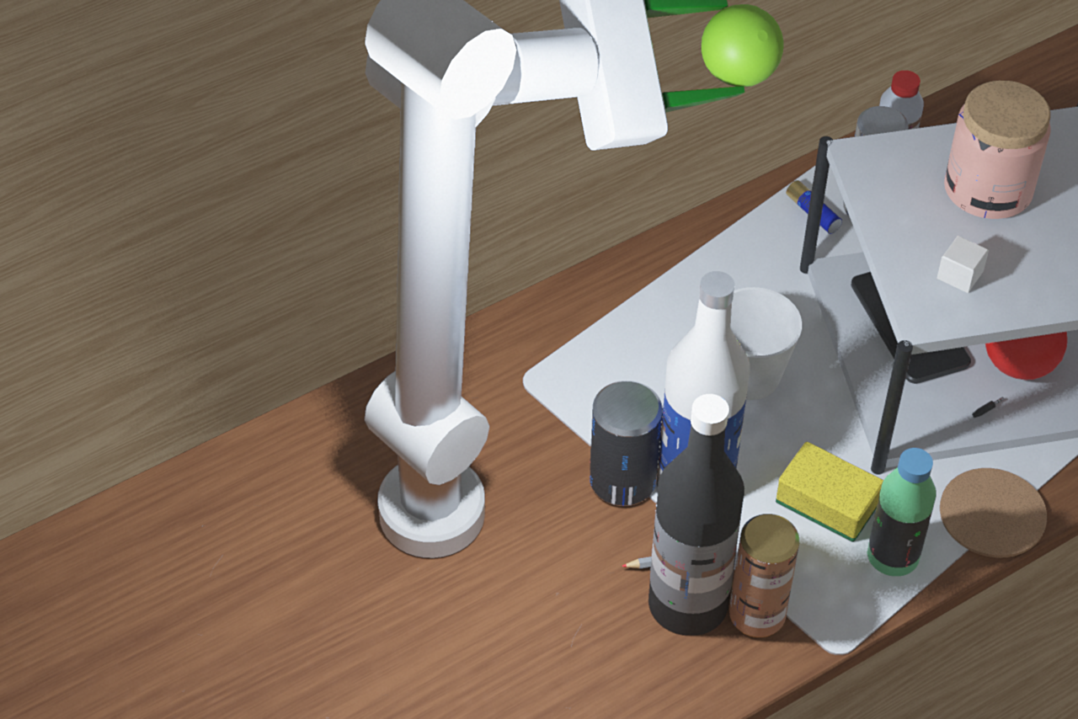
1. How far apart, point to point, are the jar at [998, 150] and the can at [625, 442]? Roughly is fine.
44 cm.
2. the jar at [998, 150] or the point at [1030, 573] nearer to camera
The jar at [998, 150].
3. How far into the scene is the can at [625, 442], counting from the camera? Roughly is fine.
199 cm.
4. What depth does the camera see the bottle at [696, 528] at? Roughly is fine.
185 cm.
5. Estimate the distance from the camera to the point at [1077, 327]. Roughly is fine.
198 cm.
